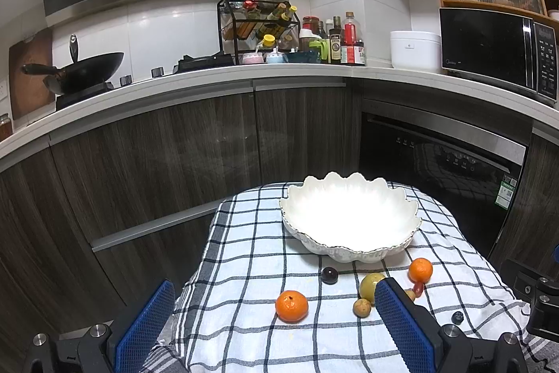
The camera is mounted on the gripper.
**Question:** If the orange located at (291, 304) is your reference, is the spice rack located at (234, 29) up or down in this image?
**Answer:** up

**Question:** What is the camera-frame offset (left/right, up/down, forward/back) of the bowl located at (353, 218) relative to the wok located at (93, 70)?
**Answer:** 74.0 centimeters to the right; 45.0 centimeters down; 1.9 centimeters forward

**Question:** Can you tell me if the wok is right or left of the orange located at (291, 304) in this shot?
**Answer:** left

**Question:** I need the wok at the spice rack located at (234, 29). Do I move it left or right in the picture?
**Answer:** right

**Question:** In comparison to the orange located at (291, 304), how is the spice rack located at (234, 29) placed relative to the camera: closer or farther?
**Answer:** farther

**Question:** Does the orange located at (291, 304) have a width above 7.9 centimeters?
**Answer:** no

